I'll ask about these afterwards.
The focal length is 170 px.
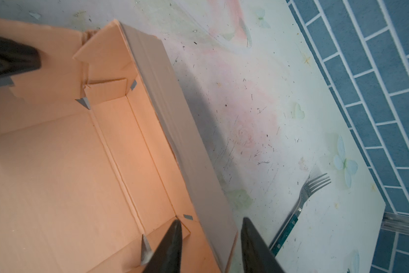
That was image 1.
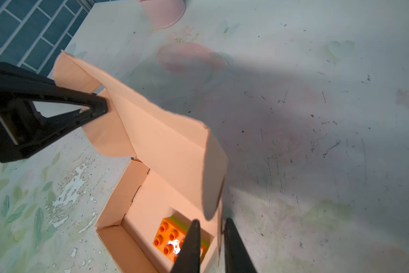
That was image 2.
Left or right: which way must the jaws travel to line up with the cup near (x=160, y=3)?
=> left
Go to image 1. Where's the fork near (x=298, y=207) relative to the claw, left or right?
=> right
